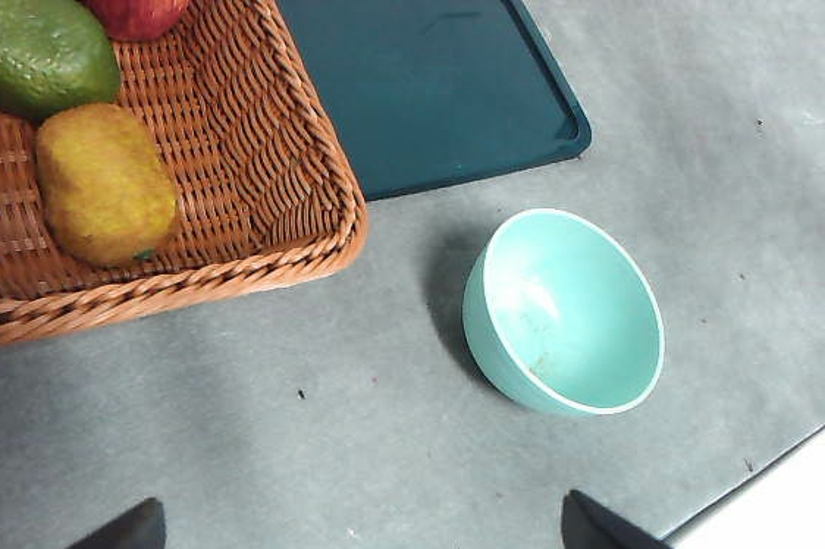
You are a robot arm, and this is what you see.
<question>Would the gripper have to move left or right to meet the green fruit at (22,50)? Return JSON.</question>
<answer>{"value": "left"}</answer>
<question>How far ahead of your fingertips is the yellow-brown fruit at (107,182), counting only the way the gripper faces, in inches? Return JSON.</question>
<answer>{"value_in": 6.8}</answer>
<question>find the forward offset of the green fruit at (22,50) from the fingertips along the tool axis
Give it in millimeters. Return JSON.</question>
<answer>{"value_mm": 197}</answer>
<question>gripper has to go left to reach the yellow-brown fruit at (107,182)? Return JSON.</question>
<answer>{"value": true}</answer>
